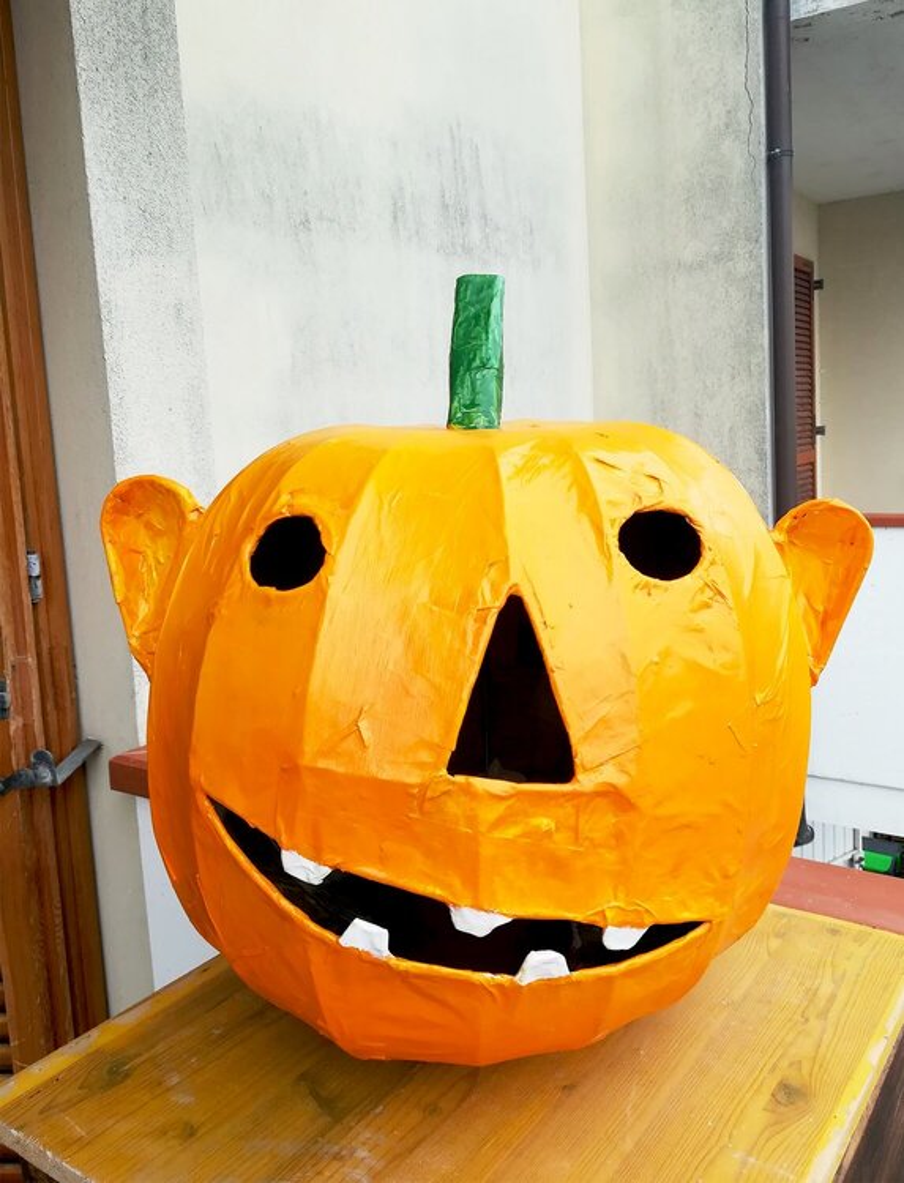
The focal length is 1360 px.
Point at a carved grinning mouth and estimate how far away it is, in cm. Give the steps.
Location: (439, 923)
Opposite edges: (216, 814), (680, 937)
Size in pixels = √((680 - 216)² + (937 - 814)²) = 480 px
True size ≈ 39.8 cm
Depth = focal length · true size / size in pixels = 1360 · 39.8 / 480 = 112.8 cm
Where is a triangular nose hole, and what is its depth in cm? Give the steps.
Location: (513, 712)
Opposite edges: (510, 597), (515, 779)
Size in pixels = √((515 - 510)² + (779 - 597)²) = 182 px
True size ≈ 17.4 cm
Depth = focal length · true size / size in pixels = 1360 · 17.4 / 182 = 130.0 cm
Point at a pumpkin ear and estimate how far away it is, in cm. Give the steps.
Location: (147, 552)
Opposite edges: (144, 671), (152, 477)
Size in pixels = √((152 - 144)² + (671 - 477)²) = 194 px
True size ≈ 18.2 cm
Depth = focal length · true size / size in pixels = 1360 · 18.2 / 194 = 127.6 cm
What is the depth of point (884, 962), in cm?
128.1
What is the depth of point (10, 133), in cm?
172.8
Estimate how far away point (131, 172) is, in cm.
173.7
